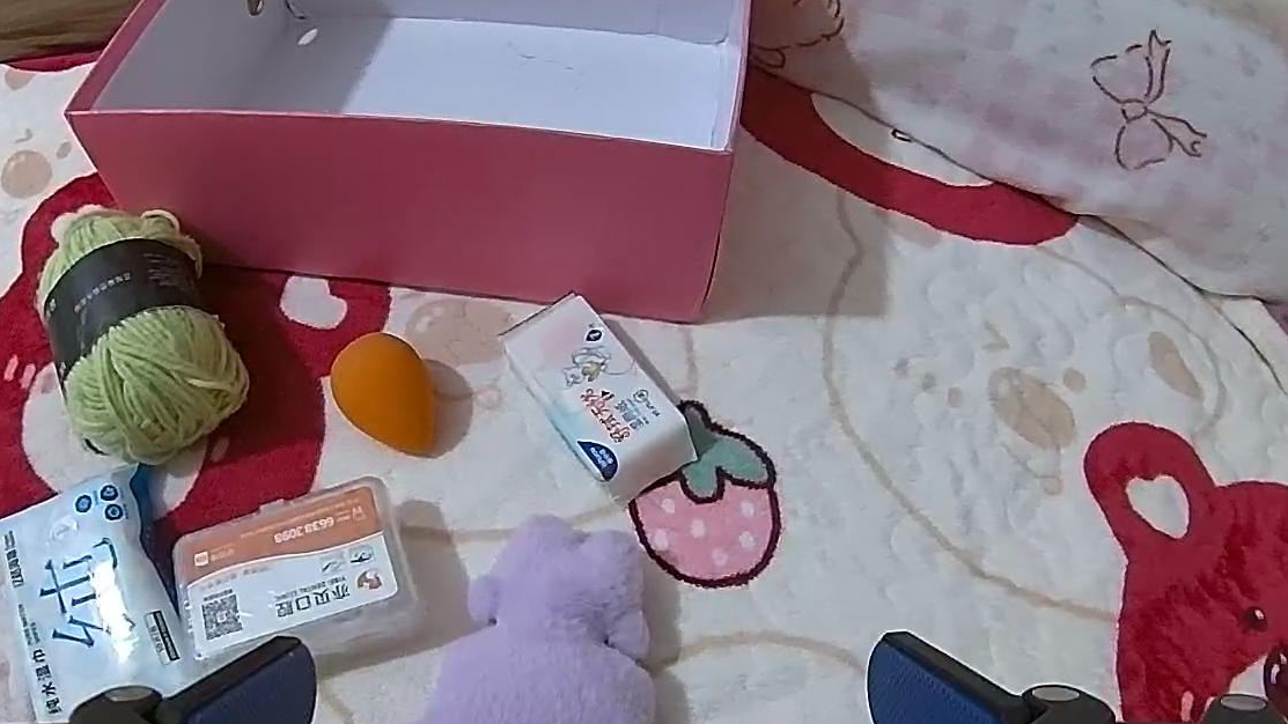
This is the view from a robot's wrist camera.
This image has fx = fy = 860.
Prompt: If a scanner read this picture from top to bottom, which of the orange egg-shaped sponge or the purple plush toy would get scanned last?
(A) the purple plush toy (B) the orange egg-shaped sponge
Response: A

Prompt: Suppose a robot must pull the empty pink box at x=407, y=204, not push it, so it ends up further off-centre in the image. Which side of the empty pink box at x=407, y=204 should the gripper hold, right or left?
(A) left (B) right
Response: A

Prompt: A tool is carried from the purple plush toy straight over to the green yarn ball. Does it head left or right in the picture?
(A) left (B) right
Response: A

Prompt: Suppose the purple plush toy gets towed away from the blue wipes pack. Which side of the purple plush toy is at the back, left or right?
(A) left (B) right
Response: A

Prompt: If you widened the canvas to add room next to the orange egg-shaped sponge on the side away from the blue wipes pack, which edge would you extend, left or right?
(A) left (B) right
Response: B

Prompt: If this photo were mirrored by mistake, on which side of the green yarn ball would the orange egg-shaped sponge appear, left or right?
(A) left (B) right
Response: A

